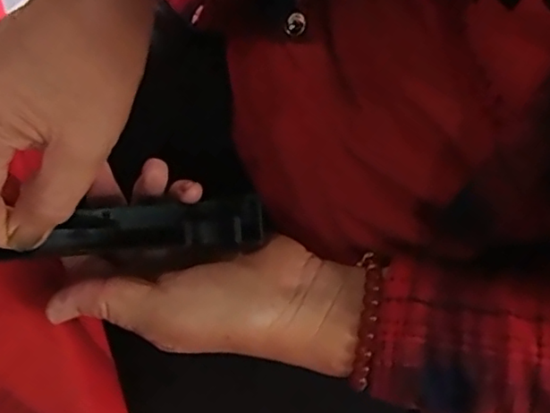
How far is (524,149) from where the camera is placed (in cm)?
22.4

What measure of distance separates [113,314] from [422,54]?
0.610 ft

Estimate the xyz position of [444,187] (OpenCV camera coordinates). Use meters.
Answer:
(0.079, -0.009, 0.293)

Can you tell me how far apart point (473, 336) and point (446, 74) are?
0.12 m

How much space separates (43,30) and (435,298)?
0.20 metres

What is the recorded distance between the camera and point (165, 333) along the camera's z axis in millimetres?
281

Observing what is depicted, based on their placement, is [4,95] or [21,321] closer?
[4,95]

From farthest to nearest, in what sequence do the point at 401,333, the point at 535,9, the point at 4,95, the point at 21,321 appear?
1. the point at 21,321
2. the point at 401,333
3. the point at 4,95
4. the point at 535,9

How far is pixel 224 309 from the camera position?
0.913 feet

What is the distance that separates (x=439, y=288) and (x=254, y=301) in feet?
0.28

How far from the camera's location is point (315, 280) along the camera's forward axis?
0.30 meters

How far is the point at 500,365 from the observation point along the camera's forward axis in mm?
270

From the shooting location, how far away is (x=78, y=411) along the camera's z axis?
0.30 m

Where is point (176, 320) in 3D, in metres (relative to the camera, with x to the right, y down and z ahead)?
(-0.045, 0.052, 0.276)

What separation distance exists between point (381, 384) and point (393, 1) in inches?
6.88

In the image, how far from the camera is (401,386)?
28.6 cm

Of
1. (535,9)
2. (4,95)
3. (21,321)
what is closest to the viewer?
(535,9)

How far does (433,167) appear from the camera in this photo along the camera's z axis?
0.970 ft

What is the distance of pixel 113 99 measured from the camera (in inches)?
9.85

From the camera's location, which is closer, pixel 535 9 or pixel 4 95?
pixel 535 9

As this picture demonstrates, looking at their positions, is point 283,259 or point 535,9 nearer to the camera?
point 535,9

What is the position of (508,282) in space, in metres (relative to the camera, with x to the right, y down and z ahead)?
(0.104, 0.034, 0.283)

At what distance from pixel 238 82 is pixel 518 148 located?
19.4 cm
